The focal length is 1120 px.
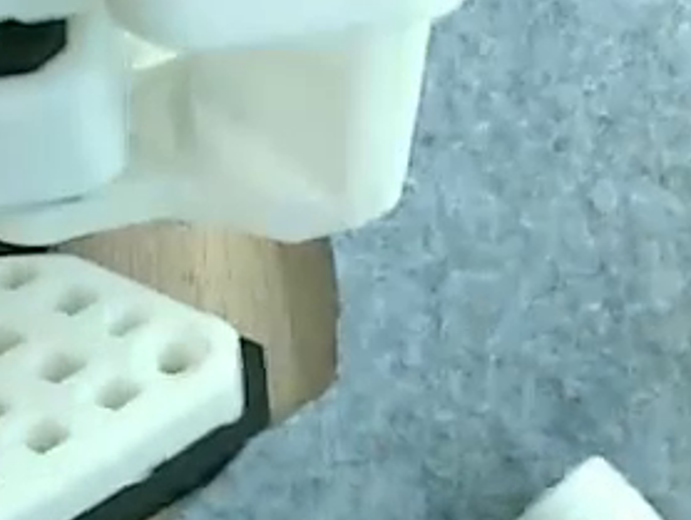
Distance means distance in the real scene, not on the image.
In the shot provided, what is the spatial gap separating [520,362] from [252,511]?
0.155 feet

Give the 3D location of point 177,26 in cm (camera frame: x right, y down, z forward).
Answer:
(-1.4, -2.0, 10.1)

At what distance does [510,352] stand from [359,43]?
0.07 meters

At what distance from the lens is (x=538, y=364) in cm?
17.2

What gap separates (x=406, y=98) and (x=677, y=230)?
0.241 ft

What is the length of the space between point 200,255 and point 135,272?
1.1 centimetres

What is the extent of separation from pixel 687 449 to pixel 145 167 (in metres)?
0.09

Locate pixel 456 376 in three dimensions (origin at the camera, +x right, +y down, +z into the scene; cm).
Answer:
(1.7, 1.8, 17.0)

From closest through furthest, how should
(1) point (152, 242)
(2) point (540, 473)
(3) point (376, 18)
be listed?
(3) point (376, 18), (2) point (540, 473), (1) point (152, 242)

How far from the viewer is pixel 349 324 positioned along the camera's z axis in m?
0.17

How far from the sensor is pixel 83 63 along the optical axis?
4.92 inches

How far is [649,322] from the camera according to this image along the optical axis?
17.7cm

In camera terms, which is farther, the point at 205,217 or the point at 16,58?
the point at 205,217

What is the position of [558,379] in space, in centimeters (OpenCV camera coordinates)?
(3.3, 1.8, 17.1)

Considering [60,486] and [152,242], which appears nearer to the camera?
[60,486]

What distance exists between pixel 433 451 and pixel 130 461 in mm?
44

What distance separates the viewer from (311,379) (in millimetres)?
172

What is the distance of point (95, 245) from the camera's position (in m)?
0.18

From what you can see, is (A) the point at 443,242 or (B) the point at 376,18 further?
(A) the point at 443,242

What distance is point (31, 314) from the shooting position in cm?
15.5

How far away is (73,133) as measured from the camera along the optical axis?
0.13 meters

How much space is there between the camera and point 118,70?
130mm

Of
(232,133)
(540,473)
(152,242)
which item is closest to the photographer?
(232,133)
